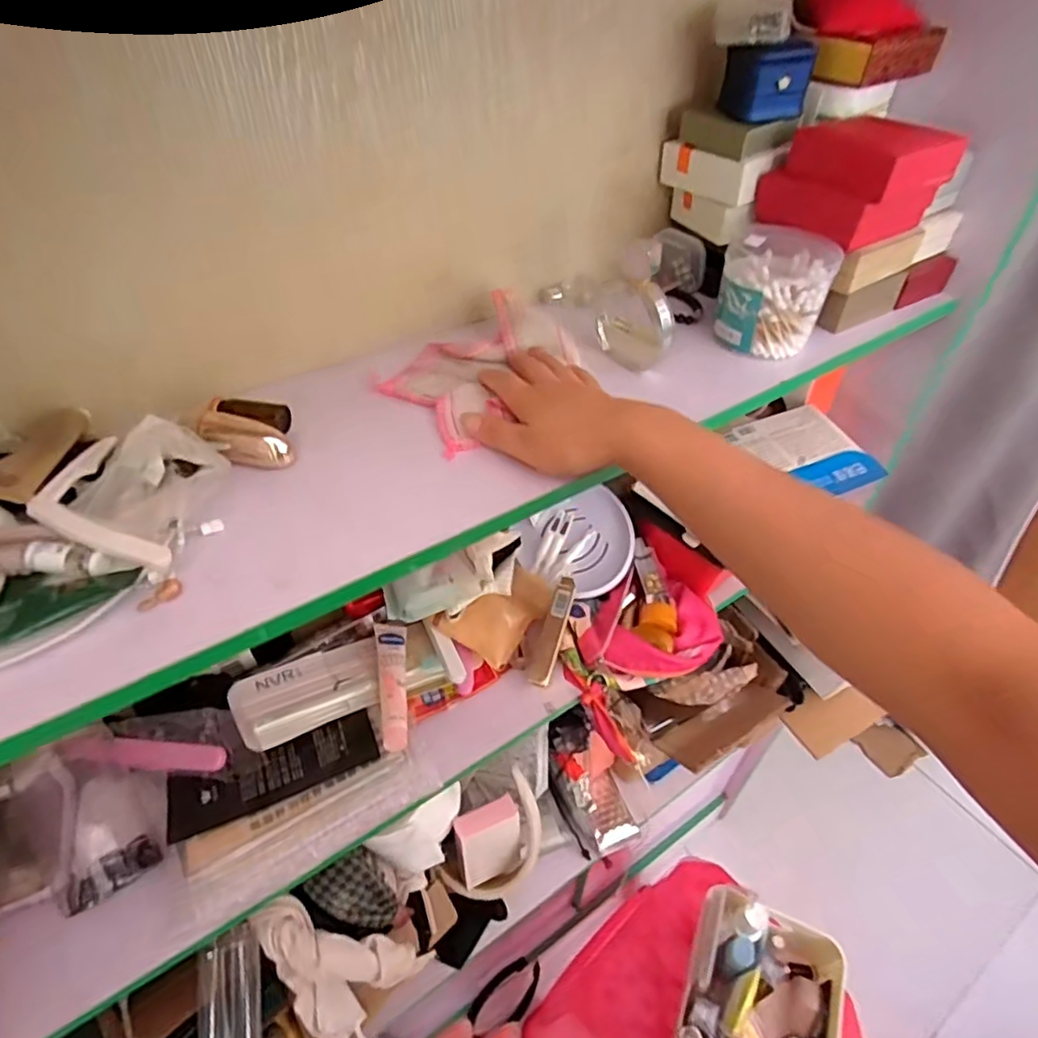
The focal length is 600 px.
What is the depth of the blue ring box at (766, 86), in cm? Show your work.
Edge pixels: (722, 79), (810, 79)
Physical span ≈ 7.3 cm
Apparent span = 810 - 722 = 88 px
Distance from the camera = focal length × physical span / apparent span = 600 × 7.3 / 88 = 49.8 cm
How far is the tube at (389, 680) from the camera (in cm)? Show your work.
Edge pixels: (390, 624), (394, 753)
Physical span ≈ 12.2 cm
Apparent span = √((394 - 390)² + (753 - 624)²) = 129 px
Distance from the camera = focal length × physical span / apparent span = 600 × 12.2 / 129 = 56.7 cm
